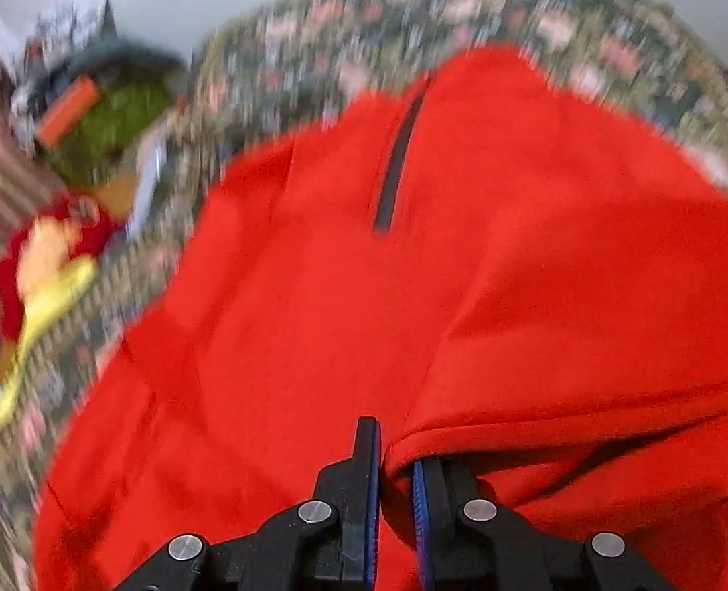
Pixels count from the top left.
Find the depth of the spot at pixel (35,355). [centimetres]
36.0 centimetres
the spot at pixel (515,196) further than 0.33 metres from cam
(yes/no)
no
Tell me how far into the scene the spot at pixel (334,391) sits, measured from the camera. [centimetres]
19.1 centimetres
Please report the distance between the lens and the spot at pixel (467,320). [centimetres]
13.5 centimetres
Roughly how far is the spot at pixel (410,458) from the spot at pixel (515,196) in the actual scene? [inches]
6.1 inches
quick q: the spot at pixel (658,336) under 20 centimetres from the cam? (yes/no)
yes
